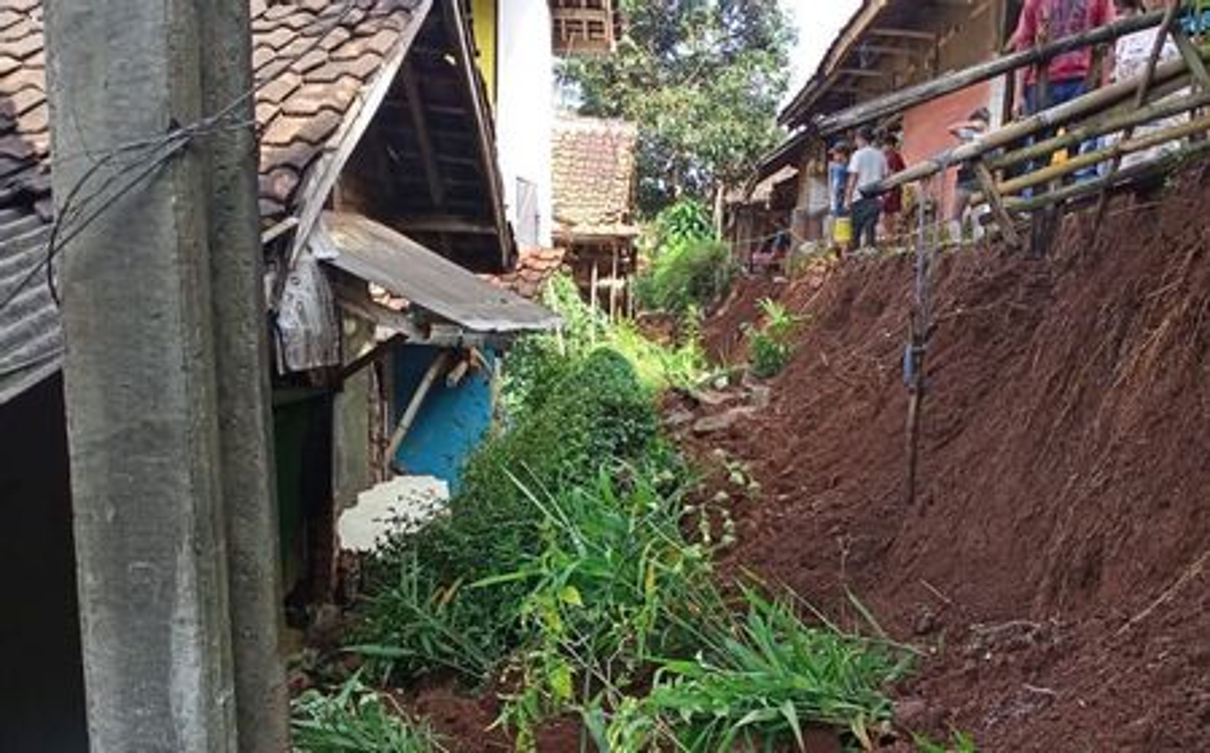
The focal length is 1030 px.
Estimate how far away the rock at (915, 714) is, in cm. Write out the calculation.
Edge pixels: (892, 714), (939, 714)
True size ≈ 15.6 cm
Apparent size = 939 - 892 = 47 px
Distance = focal length * true size / apparent size = 1030 * 15.6 / 47 = 341.9 cm
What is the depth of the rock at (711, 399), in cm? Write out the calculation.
Edge pixels: (694, 394), (733, 398)
True size ≈ 36.2 cm
Apparent size = sqrt((733 - 694)^2 + (398 - 394)^2) = 39 px
Distance = focal length * true size / apparent size = 1030 * 36.2 / 39 = 956.1 cm
